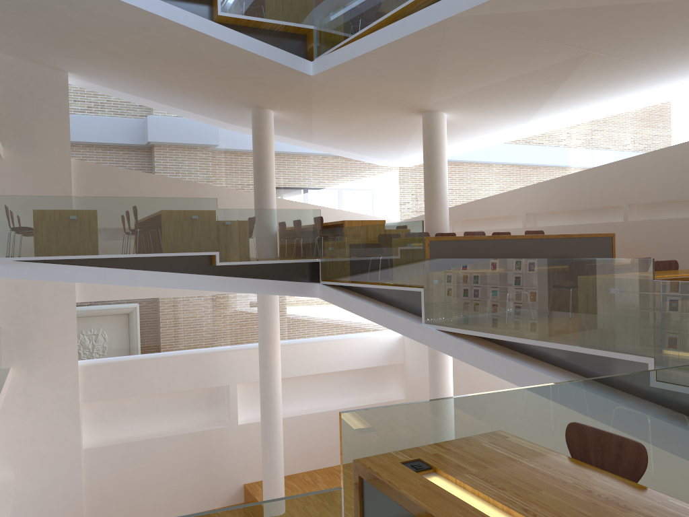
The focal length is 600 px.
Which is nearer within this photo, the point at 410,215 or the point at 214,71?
the point at 214,71

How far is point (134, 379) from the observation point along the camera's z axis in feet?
40.3

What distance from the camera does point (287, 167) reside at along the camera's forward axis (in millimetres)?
13994

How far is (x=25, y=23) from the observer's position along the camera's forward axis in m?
9.47

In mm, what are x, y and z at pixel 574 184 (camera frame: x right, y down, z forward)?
(3854, -1247, 10008)

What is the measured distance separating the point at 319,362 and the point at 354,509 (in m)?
11.8

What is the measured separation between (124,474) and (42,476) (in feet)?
4.94

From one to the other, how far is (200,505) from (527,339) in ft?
32.2

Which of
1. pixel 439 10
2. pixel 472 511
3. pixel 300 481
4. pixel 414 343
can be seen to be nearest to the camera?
pixel 472 511

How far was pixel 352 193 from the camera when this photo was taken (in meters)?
14.7

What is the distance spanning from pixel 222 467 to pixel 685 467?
11.4 metres

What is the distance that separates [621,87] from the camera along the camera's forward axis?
8534mm

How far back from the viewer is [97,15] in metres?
8.62

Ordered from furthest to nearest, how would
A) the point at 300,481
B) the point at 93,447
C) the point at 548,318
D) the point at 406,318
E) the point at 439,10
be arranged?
the point at 300,481, the point at 93,447, the point at 406,318, the point at 439,10, the point at 548,318

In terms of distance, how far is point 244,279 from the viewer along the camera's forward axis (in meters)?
8.73

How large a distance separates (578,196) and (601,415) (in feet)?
25.0

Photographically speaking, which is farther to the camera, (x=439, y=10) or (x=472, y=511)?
(x=439, y=10)

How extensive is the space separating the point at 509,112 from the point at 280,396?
678 centimetres

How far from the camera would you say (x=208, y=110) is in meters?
12.5

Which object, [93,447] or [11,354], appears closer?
[11,354]

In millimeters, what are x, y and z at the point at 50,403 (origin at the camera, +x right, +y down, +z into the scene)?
(-5670, 2793, 11494)

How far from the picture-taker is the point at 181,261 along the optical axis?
8.58 meters

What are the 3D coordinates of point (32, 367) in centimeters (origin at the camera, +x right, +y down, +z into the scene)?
(-594, 208, 1137)
